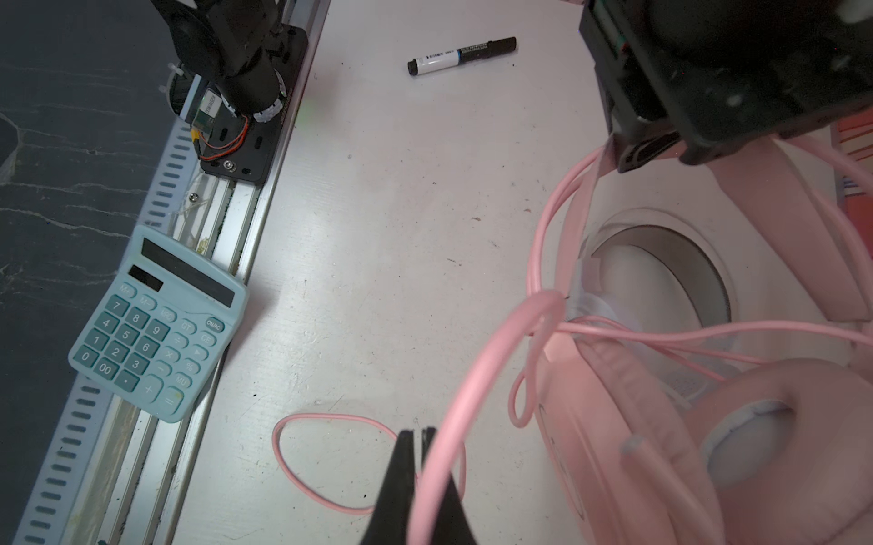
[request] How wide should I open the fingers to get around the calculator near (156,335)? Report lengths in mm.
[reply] 123 mm.
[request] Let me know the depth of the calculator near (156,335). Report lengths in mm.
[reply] 291 mm.
